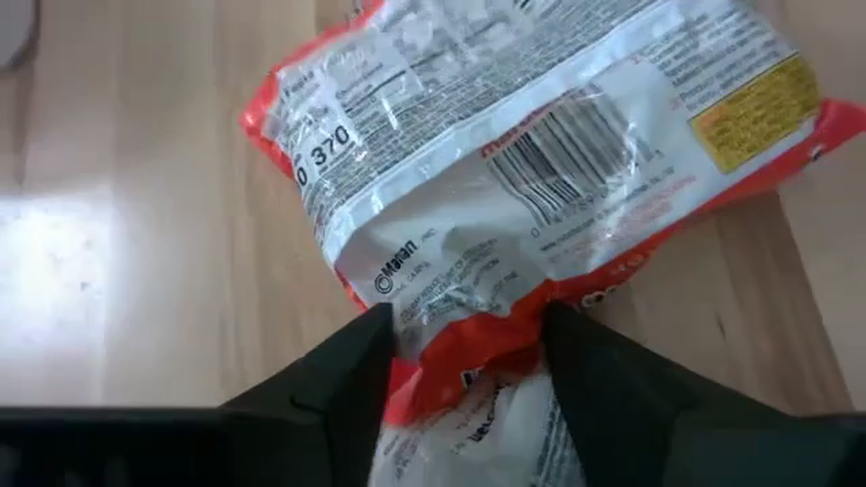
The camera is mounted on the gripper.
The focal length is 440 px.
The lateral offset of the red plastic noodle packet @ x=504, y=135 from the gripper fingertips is 7 mm right.
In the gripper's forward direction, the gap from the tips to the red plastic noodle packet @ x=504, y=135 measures 14 mm.
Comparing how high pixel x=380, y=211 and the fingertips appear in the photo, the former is higher.
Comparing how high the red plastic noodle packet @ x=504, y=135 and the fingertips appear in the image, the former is higher.
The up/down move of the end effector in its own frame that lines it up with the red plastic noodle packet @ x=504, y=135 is 44 mm up.
